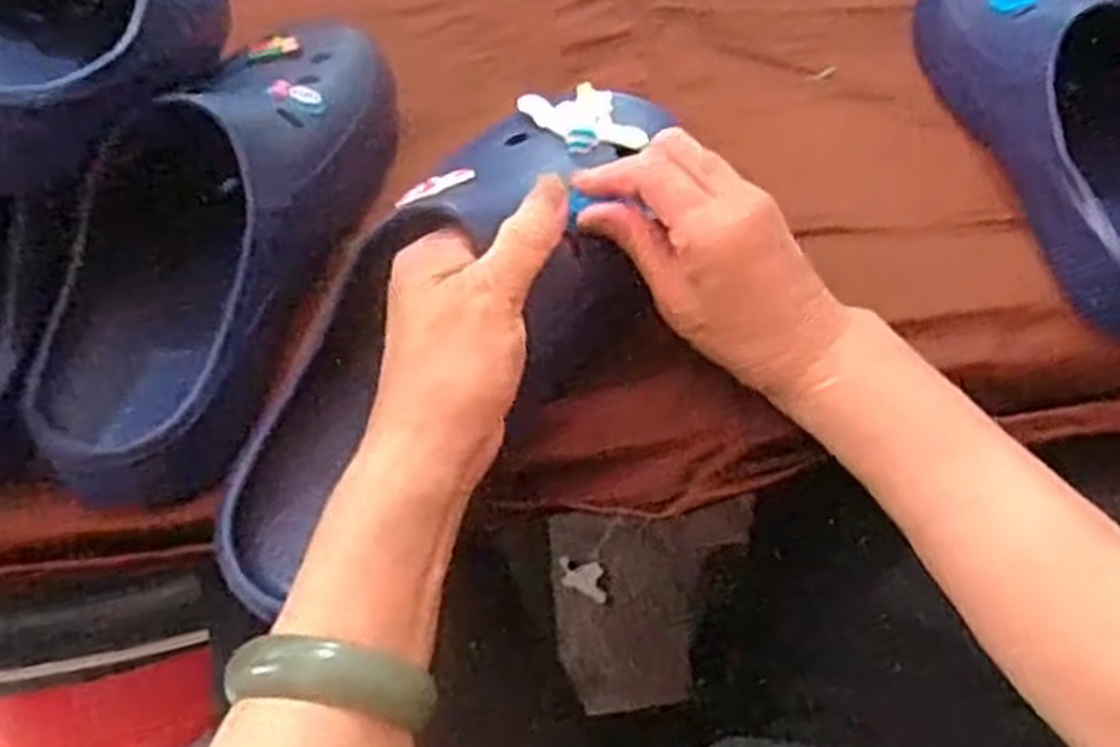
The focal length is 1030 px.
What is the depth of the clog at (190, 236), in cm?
45.9
